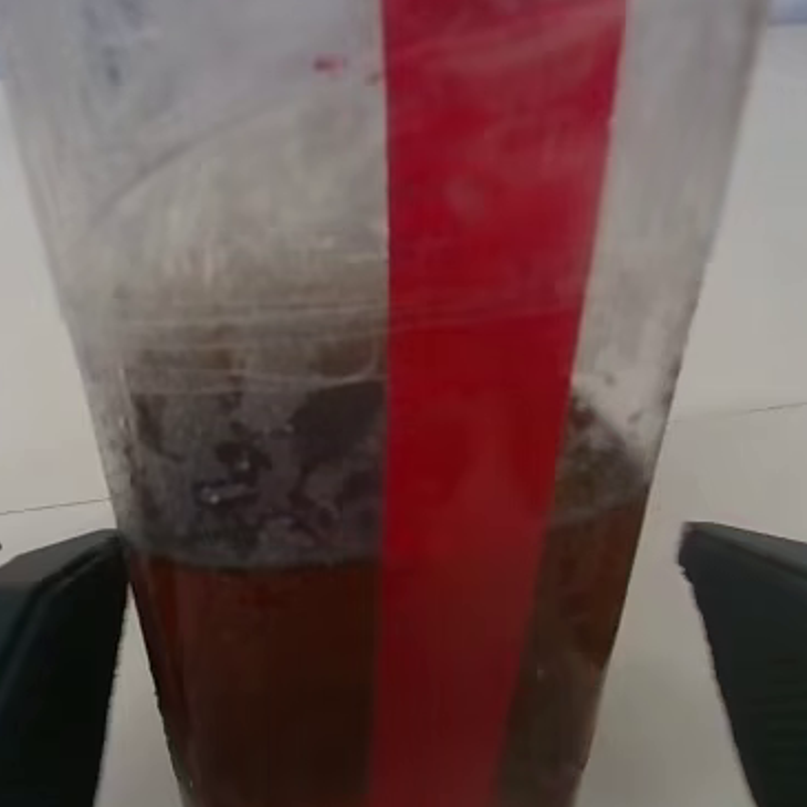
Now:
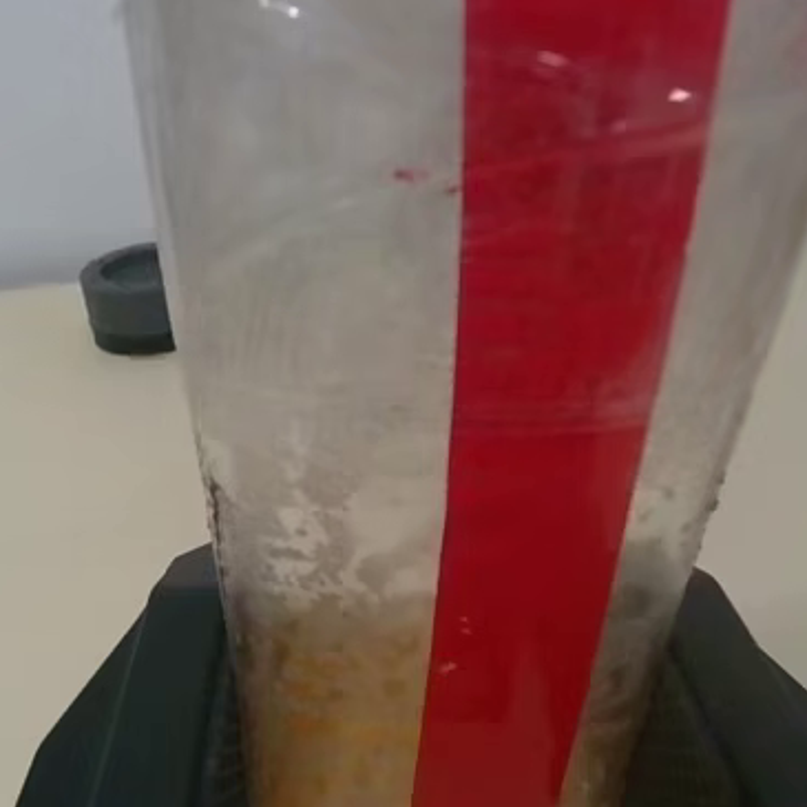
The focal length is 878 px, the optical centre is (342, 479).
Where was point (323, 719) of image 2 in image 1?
moved
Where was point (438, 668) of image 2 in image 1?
moved
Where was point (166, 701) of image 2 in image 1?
on the gripper
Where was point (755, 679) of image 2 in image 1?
on the gripper
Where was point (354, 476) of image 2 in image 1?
moved
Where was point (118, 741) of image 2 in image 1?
on the gripper
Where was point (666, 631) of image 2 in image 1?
on the gripper
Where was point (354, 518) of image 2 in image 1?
moved
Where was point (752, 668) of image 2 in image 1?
on the gripper
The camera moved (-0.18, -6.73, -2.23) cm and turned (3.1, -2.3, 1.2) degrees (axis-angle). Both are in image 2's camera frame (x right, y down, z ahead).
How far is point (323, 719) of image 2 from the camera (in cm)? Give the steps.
Same point in image 1: it moved, so can't triangulate
Depth by eye ≈ 6.7 cm
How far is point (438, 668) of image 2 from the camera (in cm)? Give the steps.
Same point in image 1: it moved, so can't triangulate
Depth by eye ≈ 6.2 cm
